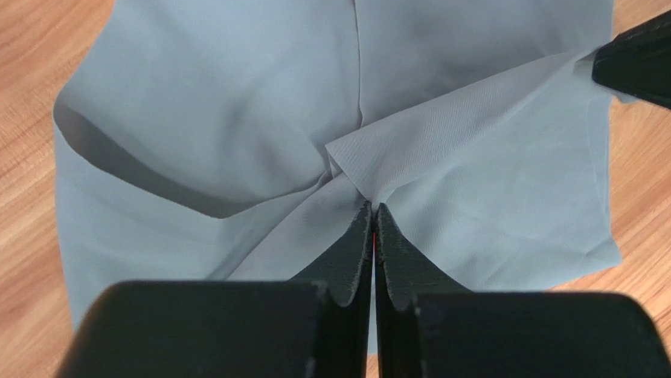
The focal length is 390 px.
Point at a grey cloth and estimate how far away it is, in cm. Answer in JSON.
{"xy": [310, 77], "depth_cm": 15.0}
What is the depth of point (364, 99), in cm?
15.4
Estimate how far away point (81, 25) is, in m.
0.135
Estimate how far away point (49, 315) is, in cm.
14.6
